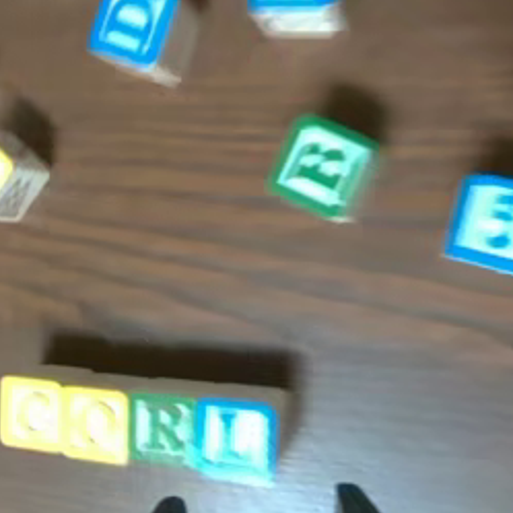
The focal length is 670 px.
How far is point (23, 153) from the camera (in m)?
0.298
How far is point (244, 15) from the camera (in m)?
0.277
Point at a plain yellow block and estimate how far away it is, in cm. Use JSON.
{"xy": [93, 406], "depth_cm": 27.5}
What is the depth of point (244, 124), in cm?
28.0
